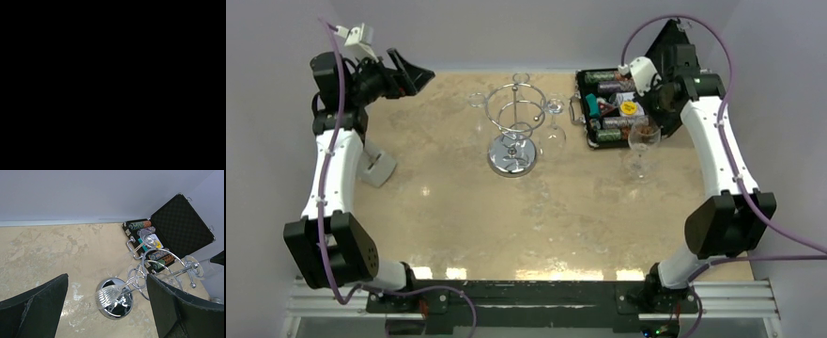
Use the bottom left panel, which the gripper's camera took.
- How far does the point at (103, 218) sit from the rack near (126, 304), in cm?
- Around 41.0 cm
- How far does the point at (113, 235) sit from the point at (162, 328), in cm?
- Around 56.7 cm
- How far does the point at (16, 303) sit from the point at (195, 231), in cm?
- Around 78.2 cm
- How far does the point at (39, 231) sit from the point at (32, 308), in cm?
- Around 46.0 cm
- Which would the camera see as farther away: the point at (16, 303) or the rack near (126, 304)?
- The rack near (126, 304)
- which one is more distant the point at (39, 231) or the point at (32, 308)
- The point at (39, 231)
